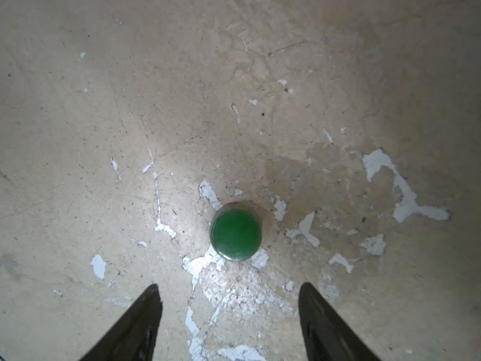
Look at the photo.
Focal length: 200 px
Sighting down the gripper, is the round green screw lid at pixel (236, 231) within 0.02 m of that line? yes
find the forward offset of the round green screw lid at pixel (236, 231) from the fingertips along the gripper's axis about 0.04 m
